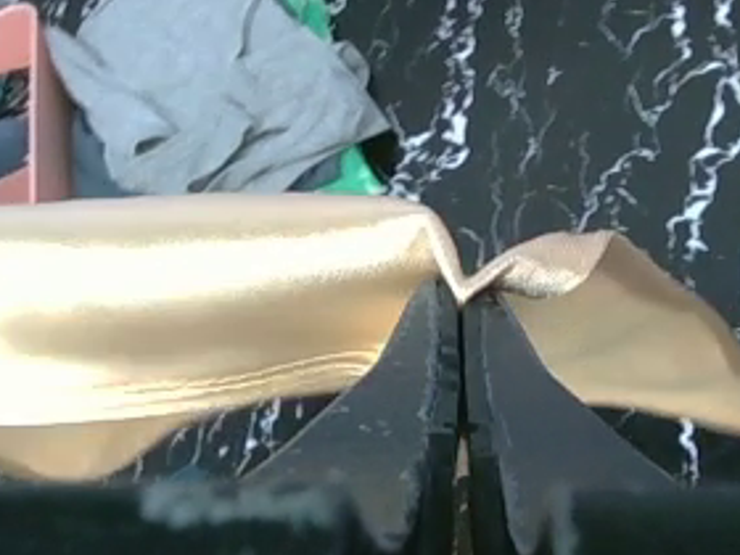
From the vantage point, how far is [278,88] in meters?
0.81

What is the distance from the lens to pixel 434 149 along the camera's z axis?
2.578 ft

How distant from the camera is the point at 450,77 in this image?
0.81 m

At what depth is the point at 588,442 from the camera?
3.46 inches

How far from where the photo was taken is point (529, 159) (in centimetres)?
74.8

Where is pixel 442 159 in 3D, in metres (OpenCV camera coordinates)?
(0.056, -0.090, 0.779)

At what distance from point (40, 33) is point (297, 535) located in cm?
94.2

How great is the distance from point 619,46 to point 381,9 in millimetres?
220

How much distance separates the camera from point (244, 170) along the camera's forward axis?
0.78 metres

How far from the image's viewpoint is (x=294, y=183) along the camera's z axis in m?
0.77

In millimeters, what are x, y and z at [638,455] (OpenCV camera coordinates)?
(21, 14, 81)

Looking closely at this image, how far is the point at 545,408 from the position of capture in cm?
9.6

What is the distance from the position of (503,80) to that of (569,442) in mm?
728

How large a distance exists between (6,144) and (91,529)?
87.1 cm

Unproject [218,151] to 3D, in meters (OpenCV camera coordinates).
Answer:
(-0.114, -0.096, 0.792)

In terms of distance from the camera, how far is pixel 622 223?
69.6cm

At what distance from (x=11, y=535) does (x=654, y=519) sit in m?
0.02
